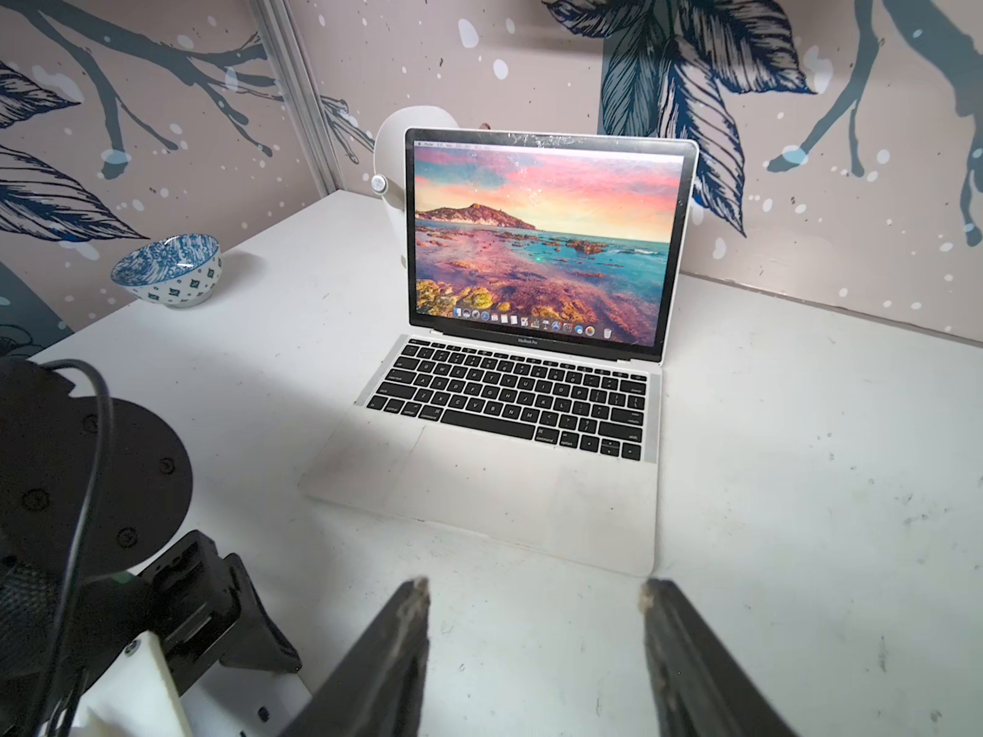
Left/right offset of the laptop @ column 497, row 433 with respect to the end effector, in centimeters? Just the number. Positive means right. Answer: -4.1
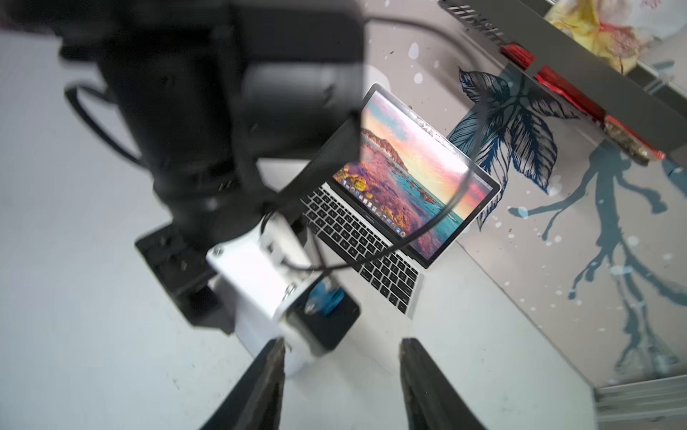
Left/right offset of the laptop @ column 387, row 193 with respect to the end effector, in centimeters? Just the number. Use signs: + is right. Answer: 8.5
